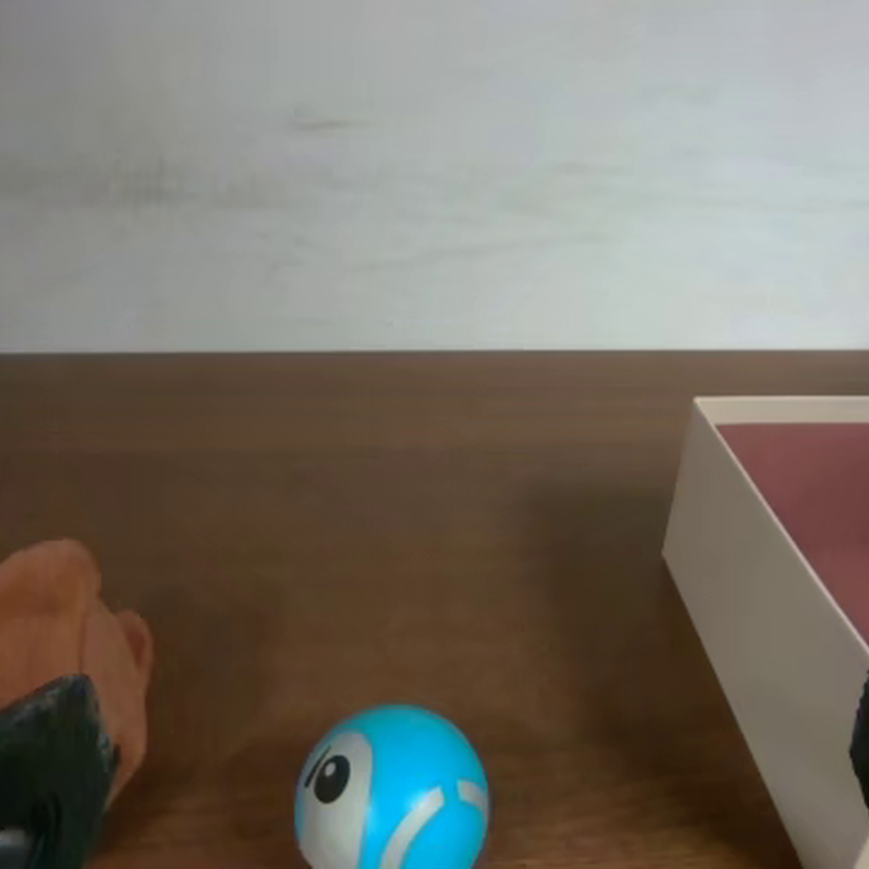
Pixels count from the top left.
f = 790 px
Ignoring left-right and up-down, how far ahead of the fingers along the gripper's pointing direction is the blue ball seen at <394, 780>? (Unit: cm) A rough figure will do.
It's 8 cm.
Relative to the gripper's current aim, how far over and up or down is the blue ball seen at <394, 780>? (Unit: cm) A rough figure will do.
3 cm left and 11 cm down in the tool frame.
